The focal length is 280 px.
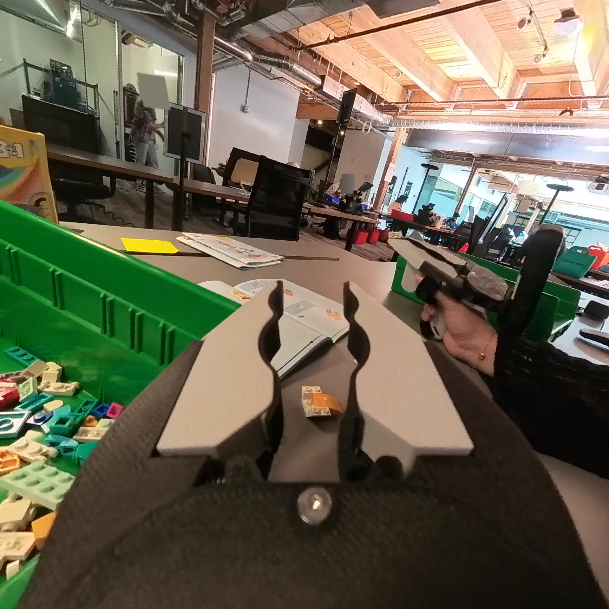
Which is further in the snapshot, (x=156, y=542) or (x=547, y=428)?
(x=547, y=428)

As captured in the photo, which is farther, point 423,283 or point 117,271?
point 423,283

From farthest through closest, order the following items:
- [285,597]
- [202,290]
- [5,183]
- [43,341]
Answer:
[5,183]
[43,341]
[202,290]
[285,597]

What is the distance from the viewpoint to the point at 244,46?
15.995 feet

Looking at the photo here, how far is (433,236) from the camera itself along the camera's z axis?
4.745 metres

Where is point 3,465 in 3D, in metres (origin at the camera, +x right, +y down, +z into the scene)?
(-0.146, 0.078, 0.143)

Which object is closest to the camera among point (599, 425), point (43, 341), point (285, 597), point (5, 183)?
point (285, 597)

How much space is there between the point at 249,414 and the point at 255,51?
6.685 metres

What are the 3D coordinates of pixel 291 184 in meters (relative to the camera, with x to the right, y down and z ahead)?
(-0.084, -0.924, 2.218)

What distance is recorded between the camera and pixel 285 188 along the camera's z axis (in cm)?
222.0

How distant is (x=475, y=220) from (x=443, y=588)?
2.481 meters

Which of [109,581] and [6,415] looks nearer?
[109,581]

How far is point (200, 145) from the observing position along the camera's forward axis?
194.9 cm

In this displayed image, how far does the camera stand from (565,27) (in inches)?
114.71

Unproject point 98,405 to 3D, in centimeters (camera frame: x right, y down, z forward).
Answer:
(-13.1, 6.5, 18.7)

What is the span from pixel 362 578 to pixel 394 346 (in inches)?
2.38

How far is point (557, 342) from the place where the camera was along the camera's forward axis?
0.655 metres

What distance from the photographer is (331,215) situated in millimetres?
3128

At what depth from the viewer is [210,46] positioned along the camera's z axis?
165.49 inches

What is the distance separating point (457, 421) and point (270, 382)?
0.049 metres

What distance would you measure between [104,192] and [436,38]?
17.411 feet

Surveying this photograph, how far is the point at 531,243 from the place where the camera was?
0.282m

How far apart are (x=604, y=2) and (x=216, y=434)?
18.051ft
